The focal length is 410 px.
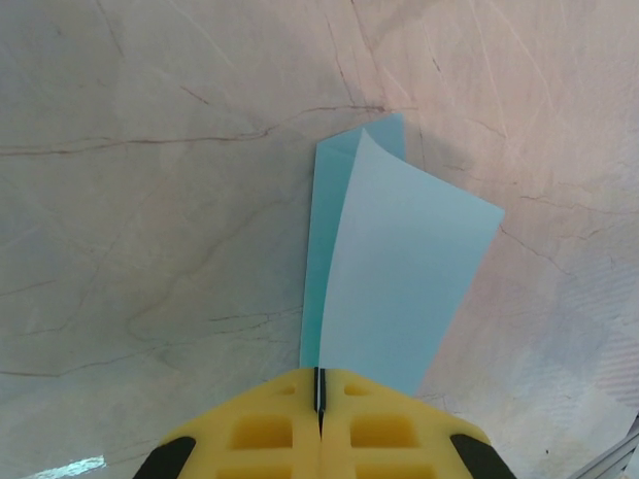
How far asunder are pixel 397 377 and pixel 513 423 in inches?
5.91

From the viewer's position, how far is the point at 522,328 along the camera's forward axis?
0.704ft

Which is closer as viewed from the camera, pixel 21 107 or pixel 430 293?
pixel 21 107

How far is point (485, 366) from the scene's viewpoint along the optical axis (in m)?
0.208

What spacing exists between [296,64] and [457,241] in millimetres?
85

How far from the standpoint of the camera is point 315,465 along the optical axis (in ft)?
0.185

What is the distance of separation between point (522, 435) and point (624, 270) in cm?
13.1

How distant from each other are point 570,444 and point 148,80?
1.402 ft

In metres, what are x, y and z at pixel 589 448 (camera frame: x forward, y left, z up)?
(0.392, -0.263, -0.204)

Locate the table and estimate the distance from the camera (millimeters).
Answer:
(149, 196), 89 millimeters

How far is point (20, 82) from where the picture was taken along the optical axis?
7.0 cm

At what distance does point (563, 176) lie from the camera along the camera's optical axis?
0.600 feet

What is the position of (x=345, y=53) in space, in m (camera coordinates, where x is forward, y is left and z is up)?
(0.102, -0.007, 0.048)

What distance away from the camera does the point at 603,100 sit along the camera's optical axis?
0.586 feet

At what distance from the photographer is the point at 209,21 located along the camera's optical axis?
0.083 m

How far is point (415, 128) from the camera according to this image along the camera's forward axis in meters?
0.124

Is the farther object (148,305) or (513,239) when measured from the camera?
(513,239)

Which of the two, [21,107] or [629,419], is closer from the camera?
[21,107]
